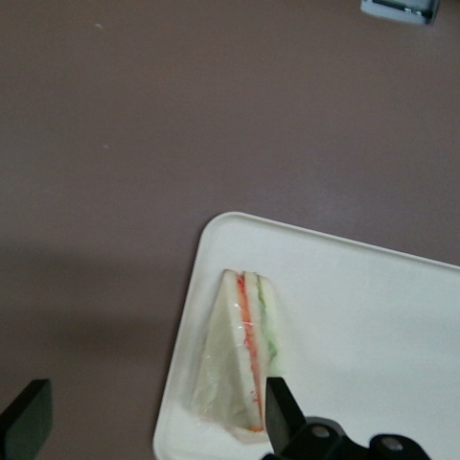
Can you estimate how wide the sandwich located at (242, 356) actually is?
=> Approximately 7.5 cm
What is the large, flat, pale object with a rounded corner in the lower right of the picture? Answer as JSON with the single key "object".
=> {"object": "tray"}
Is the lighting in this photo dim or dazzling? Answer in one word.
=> Dim
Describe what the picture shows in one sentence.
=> A wrapped triangular sandwich with red and green fillings lies on a white tray on a brown surface, with dark gripper fingers at the bottom edge of the view.
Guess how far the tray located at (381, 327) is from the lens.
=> Approximately 38.4 cm
